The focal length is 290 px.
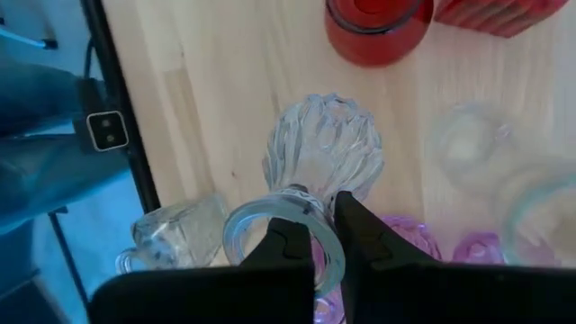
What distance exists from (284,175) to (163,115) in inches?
11.44

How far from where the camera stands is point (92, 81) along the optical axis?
13.35 inches

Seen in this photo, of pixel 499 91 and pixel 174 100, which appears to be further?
pixel 174 100

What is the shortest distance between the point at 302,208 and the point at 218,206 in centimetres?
27.9

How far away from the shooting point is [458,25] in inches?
7.72

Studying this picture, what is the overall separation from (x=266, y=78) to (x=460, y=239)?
9.01 inches

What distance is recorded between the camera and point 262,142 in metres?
0.32

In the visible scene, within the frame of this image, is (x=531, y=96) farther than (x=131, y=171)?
No

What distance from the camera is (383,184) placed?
0.25m

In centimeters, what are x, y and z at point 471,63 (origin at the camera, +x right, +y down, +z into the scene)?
(13.0, -6.9, 20.3)

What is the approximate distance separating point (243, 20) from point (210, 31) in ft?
0.13

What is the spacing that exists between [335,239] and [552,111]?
0.23 metres

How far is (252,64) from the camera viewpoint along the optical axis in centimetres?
29.6

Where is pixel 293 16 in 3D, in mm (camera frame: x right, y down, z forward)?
(6, -119, 240)

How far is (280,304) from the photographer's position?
0.04 metres

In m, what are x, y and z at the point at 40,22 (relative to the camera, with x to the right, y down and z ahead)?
(-1.156, -0.650, 1.356)

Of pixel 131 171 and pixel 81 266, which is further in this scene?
pixel 81 266

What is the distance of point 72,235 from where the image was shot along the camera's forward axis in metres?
1.81

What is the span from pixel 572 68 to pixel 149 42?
385 millimetres

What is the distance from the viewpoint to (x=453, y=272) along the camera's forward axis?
35 millimetres

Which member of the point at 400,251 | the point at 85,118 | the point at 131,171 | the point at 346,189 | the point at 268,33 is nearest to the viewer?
the point at 400,251

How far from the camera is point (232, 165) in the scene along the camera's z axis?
0.34 m

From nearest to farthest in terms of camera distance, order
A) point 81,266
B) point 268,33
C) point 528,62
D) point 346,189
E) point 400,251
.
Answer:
point 400,251, point 346,189, point 528,62, point 268,33, point 81,266
